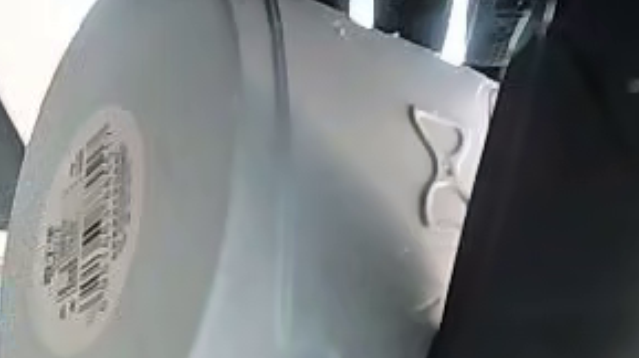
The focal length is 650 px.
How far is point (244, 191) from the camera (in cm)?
6.3
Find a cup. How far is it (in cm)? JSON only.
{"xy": [248, 173], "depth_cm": 6.3}
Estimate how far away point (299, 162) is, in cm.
6.7
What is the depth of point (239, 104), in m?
0.064
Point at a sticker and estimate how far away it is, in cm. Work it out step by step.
Pixel: (96, 199)
Endpoints: (69, 354), (110, 107)
Size in the image = sqrt((110 - 69)^2 + (354 - 107)^2) = 250 px
True size ≈ 3.0 cm
Distance = focal length * true size / size in the image = 650 * 3.0 / 250 = 7.8 cm
